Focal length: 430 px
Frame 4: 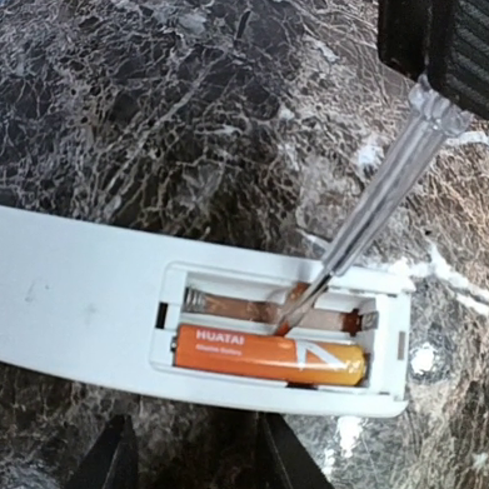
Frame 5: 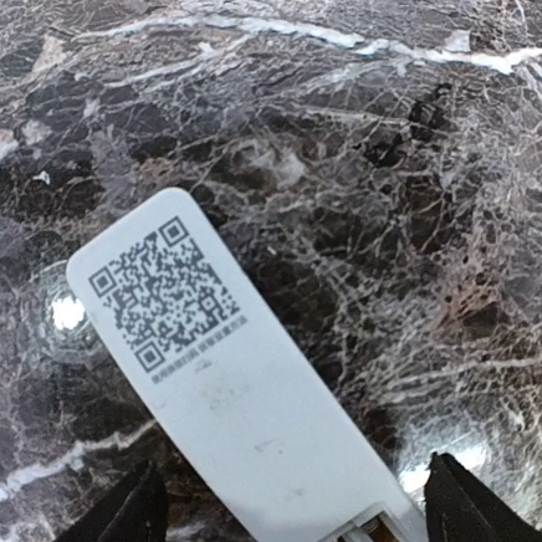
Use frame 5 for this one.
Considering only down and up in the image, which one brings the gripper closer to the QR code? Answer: up
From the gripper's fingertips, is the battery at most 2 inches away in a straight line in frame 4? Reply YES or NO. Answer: YES
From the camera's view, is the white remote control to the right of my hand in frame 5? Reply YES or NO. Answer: NO
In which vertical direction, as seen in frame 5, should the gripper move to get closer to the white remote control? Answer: up
